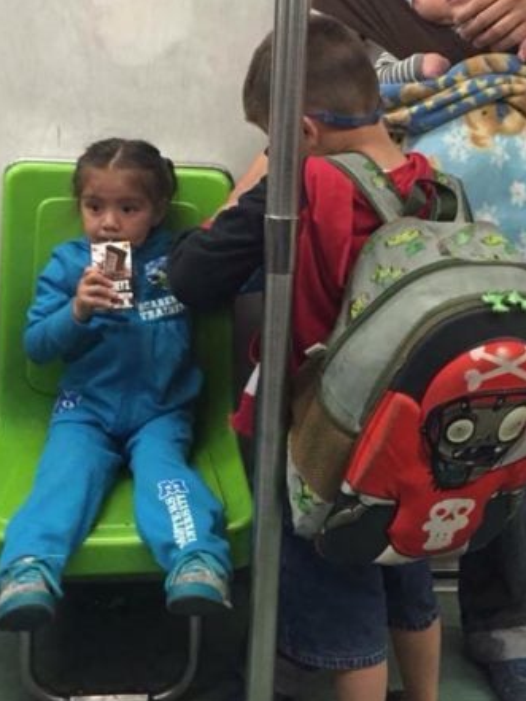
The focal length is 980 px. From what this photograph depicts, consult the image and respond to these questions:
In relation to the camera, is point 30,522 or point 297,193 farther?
point 30,522

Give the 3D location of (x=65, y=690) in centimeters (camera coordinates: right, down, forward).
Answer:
(-42, 72, 214)

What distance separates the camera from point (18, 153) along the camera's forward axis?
2.22 meters

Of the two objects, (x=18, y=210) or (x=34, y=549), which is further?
(x=18, y=210)

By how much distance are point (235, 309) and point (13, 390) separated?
55cm

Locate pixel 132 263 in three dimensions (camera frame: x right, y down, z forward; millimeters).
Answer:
(-283, -190, 2115)

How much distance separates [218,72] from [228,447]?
85 centimetres

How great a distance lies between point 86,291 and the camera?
6.30 ft

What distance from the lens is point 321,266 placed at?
4.93 feet

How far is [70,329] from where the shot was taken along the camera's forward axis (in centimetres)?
200

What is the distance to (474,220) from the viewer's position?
171 cm

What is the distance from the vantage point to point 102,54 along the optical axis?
2168 millimetres

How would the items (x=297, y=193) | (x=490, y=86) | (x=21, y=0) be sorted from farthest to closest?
(x=21, y=0)
(x=490, y=86)
(x=297, y=193)

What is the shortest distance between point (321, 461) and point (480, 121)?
0.72 m

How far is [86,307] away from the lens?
1942 mm

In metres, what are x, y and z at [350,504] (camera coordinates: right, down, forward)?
(0.12, 0.22, 1.42)

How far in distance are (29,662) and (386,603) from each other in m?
0.74

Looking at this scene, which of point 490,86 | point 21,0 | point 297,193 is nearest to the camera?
point 297,193

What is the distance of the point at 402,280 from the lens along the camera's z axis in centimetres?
136

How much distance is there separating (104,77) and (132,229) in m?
0.38

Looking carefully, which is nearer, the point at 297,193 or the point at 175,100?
the point at 297,193

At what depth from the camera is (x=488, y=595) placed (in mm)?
2267

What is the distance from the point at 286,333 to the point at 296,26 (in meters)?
0.42
